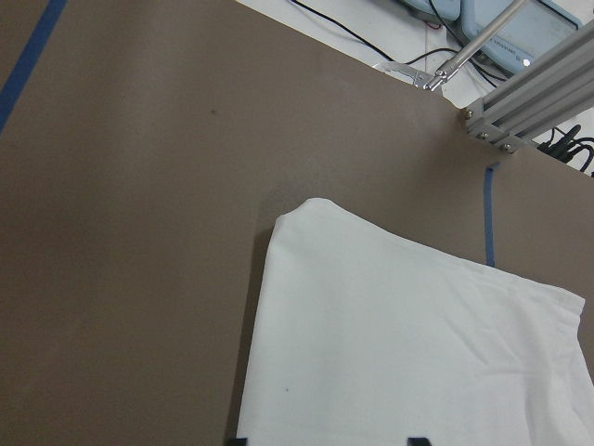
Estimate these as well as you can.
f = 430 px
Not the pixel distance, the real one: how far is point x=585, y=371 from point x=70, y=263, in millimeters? 449
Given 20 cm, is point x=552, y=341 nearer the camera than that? no
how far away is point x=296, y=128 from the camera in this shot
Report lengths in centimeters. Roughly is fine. 35
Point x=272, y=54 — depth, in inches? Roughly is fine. 14
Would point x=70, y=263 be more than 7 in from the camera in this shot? yes
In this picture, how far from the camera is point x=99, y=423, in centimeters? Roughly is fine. 23
